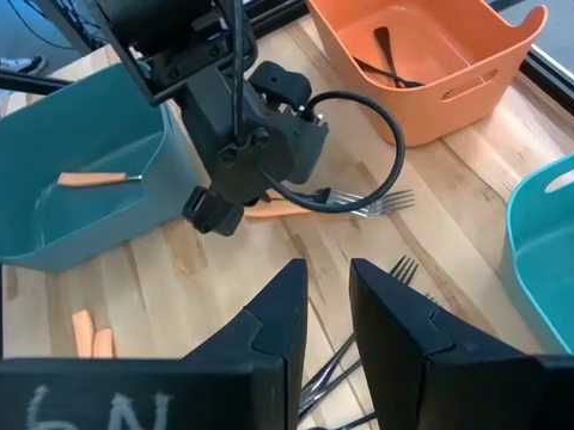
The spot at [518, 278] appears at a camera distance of 290 millimetres.
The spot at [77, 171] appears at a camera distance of 579 millimetres.
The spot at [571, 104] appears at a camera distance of 423 millimetres.
